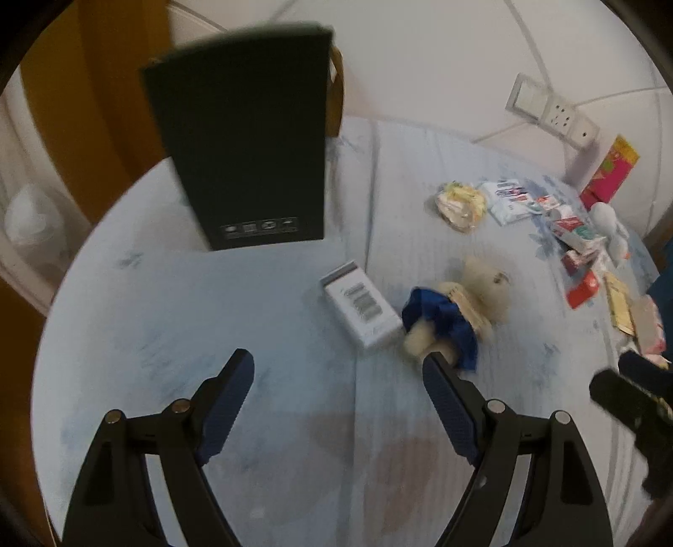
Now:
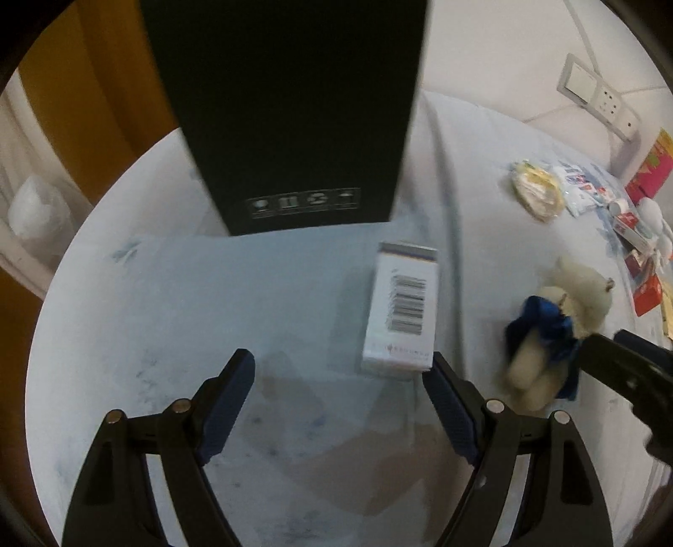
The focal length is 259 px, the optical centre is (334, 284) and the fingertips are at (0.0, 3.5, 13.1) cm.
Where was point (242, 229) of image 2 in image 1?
[219, 246]
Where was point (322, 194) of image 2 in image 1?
[272, 222]
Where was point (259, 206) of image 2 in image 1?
[230, 230]
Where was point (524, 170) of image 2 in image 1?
[449, 189]
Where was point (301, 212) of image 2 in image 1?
[259, 234]
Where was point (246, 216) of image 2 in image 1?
[222, 237]
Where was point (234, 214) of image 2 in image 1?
[214, 235]
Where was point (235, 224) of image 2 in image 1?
[214, 243]
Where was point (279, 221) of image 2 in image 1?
[244, 241]
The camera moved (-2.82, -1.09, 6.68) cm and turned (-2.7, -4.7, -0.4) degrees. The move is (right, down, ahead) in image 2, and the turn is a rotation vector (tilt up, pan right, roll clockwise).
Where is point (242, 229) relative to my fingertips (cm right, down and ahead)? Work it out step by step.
In image 1: (219, 246)
Lens distortion: small
Corrected for the turn = (219, 246) rotated by (2.7, 4.7, 0.4) degrees = (243, 234)
Disparity in y = 234 - 229 = 5 px, too small to triangulate
Depth by eye ≈ 15.7 cm
Right of the camera ≈ -5.9 cm
Down from the camera ≈ -3.6 cm
Offset = (right, down, depth) - fingertips = (-5.9, -3.6, 15.7) - (0.0, 3.5, 13.1) = (-5.9, -7.1, 2.6) cm
Between the fingers? no
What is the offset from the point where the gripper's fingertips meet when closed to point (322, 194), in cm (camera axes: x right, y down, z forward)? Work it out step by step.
In image 1: (272, 222)
Lens distortion: too large to triangulate
Depth by eye ≈ 14.1 cm
Right of the camera ≈ -0.7 cm
Down from the camera ≈ -5.1 cm
Offset = (right, down, depth) - fingertips = (-0.7, -5.1, 14.1) - (0.0, 3.5, 13.1) = (-0.7, -8.6, 1.0) cm
Between the fingers? no
